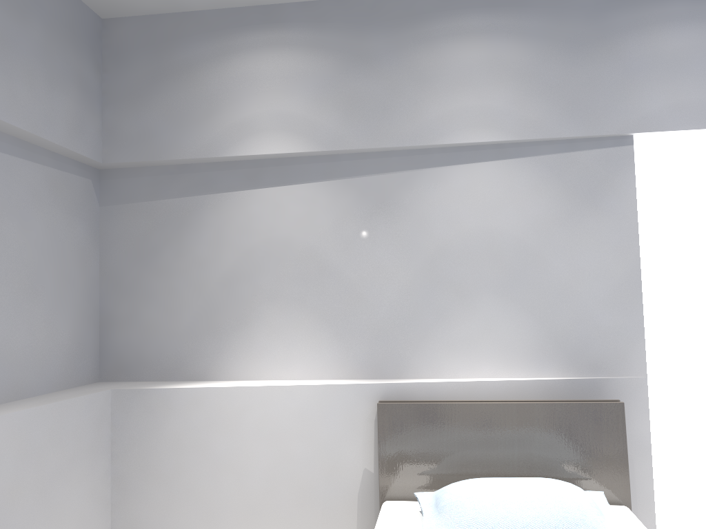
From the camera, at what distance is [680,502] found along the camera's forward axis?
373cm

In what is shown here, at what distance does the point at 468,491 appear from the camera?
2.21 m

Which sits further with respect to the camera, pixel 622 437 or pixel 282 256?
pixel 282 256

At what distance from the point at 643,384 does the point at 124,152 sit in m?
2.69

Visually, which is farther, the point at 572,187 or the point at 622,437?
the point at 572,187

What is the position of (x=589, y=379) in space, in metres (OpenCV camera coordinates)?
(1.06, 0.52, 2.74)

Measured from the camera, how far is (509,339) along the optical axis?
9.28ft

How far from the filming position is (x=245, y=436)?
9.10 ft

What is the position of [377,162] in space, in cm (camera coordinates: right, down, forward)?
(12, -49, 297)

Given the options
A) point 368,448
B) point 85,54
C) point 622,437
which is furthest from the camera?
point 85,54

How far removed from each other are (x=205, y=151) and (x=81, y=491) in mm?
1630

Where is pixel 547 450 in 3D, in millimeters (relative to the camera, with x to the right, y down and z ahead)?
(811, 777, 2555)

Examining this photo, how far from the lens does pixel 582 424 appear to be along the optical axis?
2546 millimetres

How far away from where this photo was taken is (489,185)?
2885mm

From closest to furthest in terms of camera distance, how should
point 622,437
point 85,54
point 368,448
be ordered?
point 622,437, point 368,448, point 85,54

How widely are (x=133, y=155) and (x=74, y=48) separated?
1.78 feet

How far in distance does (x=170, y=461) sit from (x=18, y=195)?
1.34 metres

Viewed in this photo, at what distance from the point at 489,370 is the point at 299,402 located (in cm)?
89

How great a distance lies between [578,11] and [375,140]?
3.64 feet

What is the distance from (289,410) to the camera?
2775mm

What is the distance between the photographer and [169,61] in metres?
3.06

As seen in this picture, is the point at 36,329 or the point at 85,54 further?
the point at 85,54

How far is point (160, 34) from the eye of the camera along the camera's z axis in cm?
308
